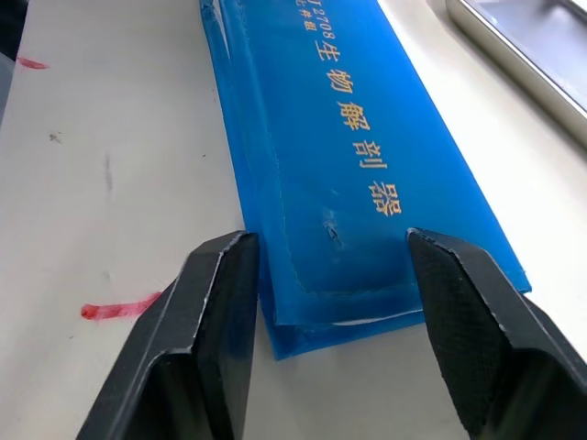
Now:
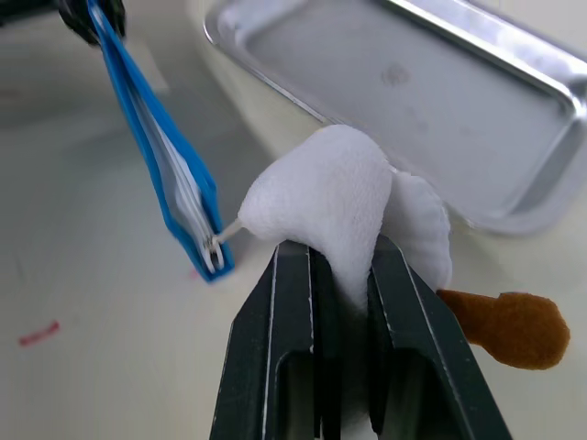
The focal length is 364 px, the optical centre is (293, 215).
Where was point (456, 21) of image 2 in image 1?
out of view
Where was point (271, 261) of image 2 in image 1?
on the gripper
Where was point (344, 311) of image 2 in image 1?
on the gripper
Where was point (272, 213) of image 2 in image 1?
moved
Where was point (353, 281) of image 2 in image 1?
moved
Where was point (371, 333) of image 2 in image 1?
on the gripper
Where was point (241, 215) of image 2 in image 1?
moved
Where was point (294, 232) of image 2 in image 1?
moved
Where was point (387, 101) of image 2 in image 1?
out of view
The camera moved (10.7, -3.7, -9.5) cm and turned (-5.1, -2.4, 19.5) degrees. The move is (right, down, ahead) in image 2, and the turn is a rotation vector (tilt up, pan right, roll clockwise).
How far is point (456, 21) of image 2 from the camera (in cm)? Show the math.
Match in image 1: out of view, so can't triangulate
Depth ≈ 34.1 cm
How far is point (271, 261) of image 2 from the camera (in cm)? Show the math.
Match in image 1: it moves with the camera, so can't triangulate
Depth ≈ 7.5 cm
